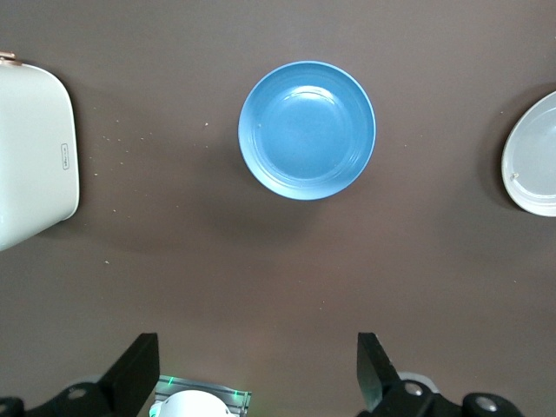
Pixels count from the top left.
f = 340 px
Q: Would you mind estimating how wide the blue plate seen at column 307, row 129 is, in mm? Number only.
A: 196
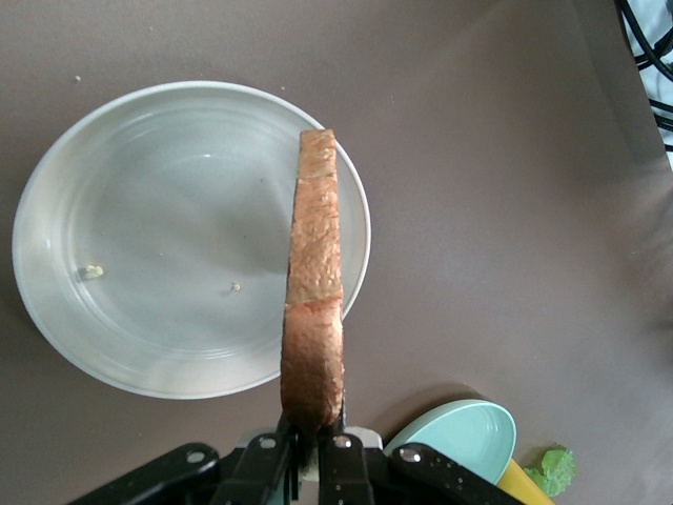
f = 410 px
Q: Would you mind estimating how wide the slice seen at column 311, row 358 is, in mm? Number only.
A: 18
